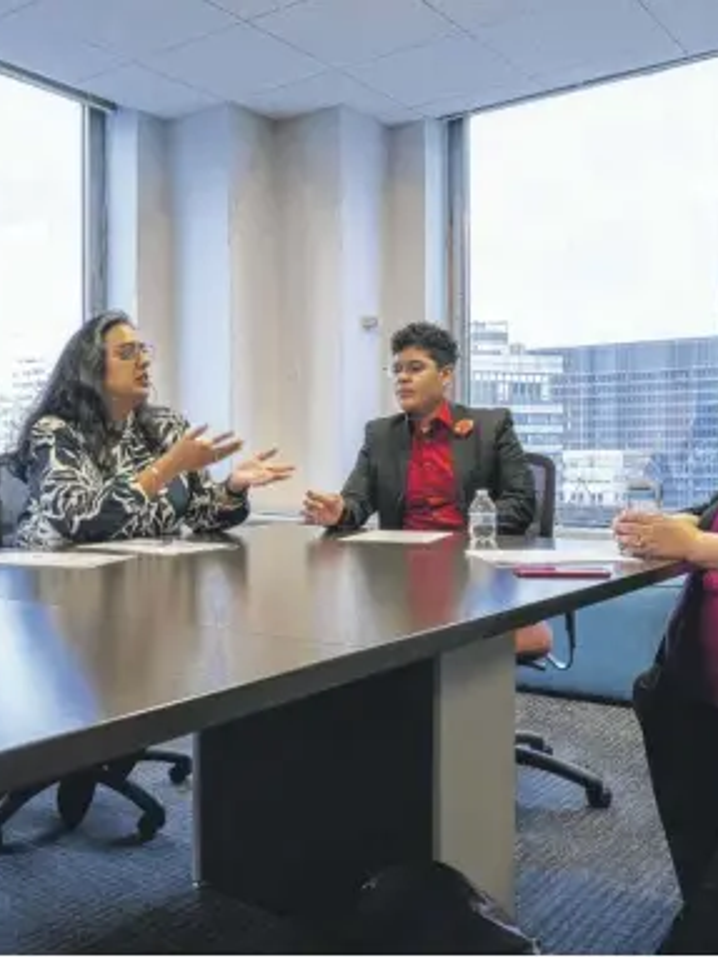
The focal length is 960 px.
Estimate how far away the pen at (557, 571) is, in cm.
162.4
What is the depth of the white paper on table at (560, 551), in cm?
188.9
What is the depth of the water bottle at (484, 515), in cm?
221.4
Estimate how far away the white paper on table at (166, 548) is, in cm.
210.4
